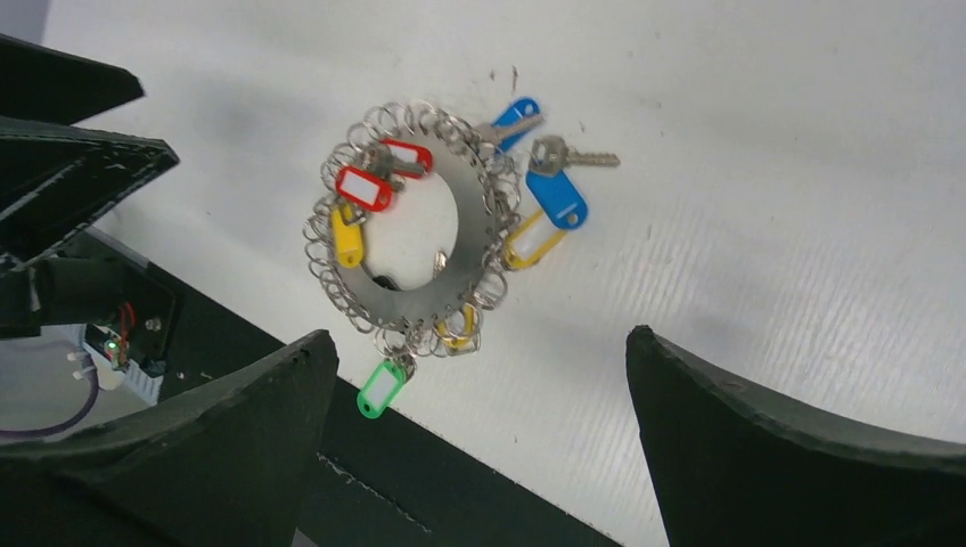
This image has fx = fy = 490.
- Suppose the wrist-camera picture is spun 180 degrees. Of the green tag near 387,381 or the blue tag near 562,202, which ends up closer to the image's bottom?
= the blue tag
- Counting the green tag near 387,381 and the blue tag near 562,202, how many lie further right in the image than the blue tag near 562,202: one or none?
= none
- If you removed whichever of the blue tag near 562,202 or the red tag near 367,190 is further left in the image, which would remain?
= the blue tag
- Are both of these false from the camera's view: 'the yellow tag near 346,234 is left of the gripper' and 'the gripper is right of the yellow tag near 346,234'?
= no
